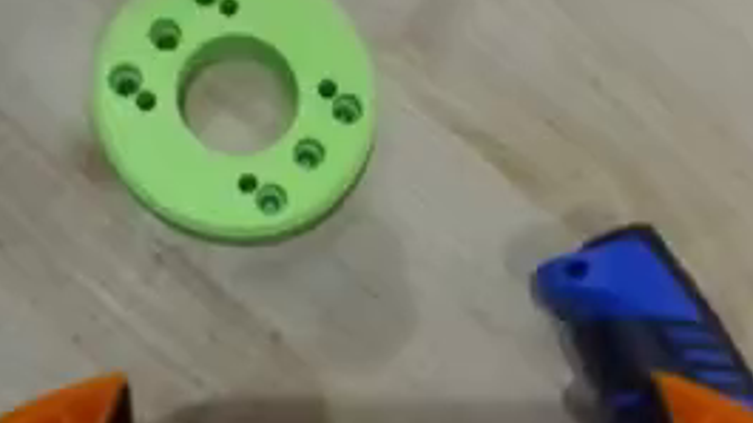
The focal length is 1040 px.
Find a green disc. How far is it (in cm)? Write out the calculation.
Location: (225, 9)
Edge pixels: (95, 103), (373, 103)
Apparent size = 373 - 95 = 278 px
Actual size ~ 8.6 cm
Depth = focal length * actual size / apparent size = 1040 * 8.6 / 278 = 32.2 cm
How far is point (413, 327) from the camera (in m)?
0.352
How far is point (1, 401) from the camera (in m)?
0.330
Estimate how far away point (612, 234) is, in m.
0.329
